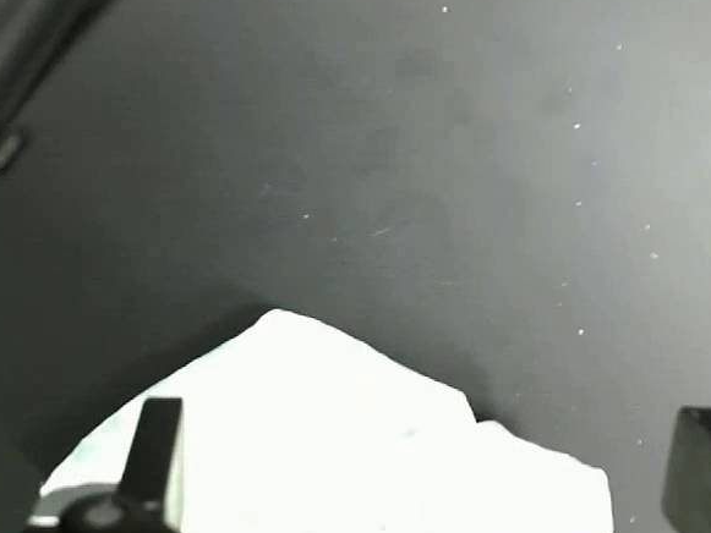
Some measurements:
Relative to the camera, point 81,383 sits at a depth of 36.1 cm.
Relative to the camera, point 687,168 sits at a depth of 35.2 cm.
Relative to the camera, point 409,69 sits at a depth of 33.2 cm.
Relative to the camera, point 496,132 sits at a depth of 34.2 cm.
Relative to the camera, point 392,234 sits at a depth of 35.1 cm.
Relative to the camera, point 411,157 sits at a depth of 34.2 cm.
